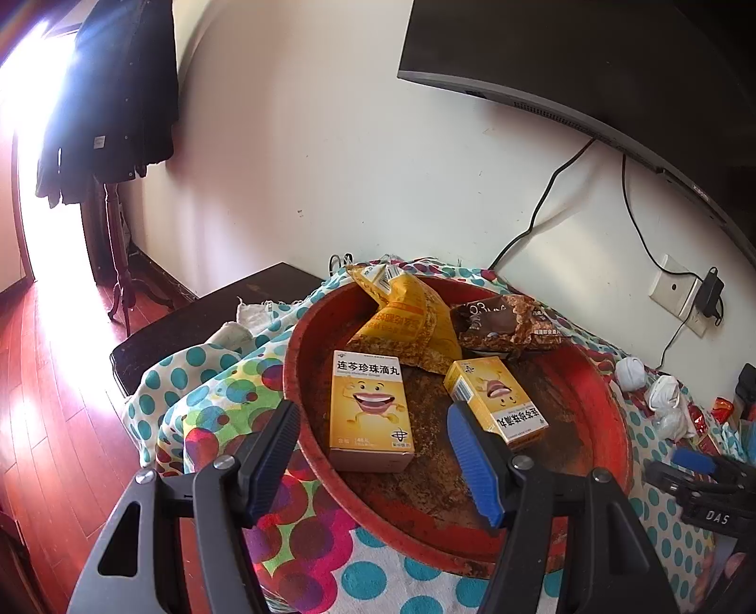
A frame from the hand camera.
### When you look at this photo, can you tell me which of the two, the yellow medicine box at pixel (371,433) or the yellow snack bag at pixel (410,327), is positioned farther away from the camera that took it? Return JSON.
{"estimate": "yellow snack bag"}

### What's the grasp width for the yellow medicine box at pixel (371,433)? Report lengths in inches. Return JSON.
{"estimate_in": 2}

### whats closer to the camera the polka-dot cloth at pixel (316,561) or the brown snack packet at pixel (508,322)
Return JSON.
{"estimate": "polka-dot cloth"}

